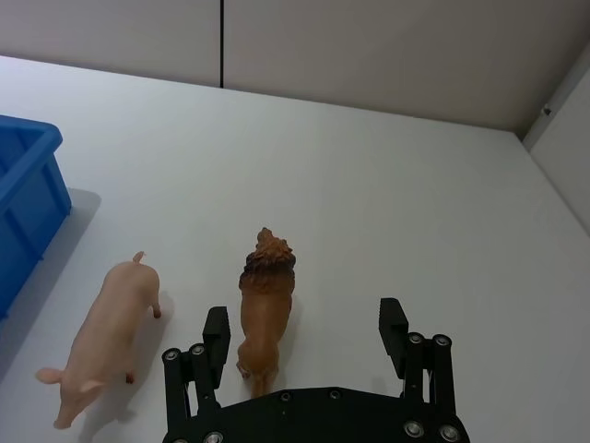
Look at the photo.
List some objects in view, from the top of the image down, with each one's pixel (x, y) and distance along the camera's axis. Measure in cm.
1. blue plastic bin: [35, 200]; 25.1 cm
2. brown lion figurine: [266, 283]; 20.9 cm
3. pink pig figurine: [101, 350]; 18.7 cm

